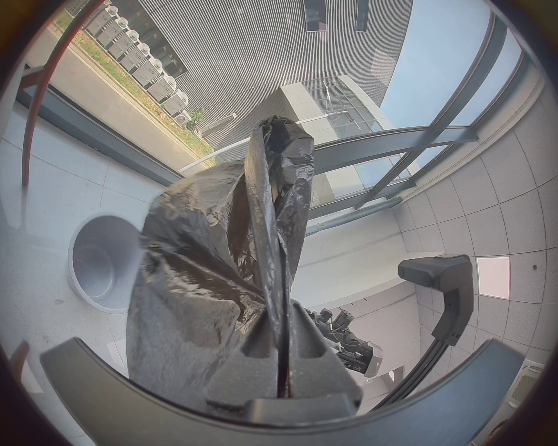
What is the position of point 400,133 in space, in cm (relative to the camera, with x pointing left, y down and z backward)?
(-92.4, -68.4, -84.6)

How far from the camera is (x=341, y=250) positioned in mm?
2785

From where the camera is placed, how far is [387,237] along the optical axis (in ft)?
8.734

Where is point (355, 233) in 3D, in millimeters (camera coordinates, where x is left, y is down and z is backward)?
(-1503, 187, -2754)

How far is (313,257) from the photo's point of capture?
2.865 m

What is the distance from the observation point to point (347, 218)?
8.637ft

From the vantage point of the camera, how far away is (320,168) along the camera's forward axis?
3.030 feet

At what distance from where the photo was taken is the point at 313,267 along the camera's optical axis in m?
2.819

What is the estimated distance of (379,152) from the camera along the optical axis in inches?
34.64

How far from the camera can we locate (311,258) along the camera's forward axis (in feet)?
9.370

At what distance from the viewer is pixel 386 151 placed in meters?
0.871
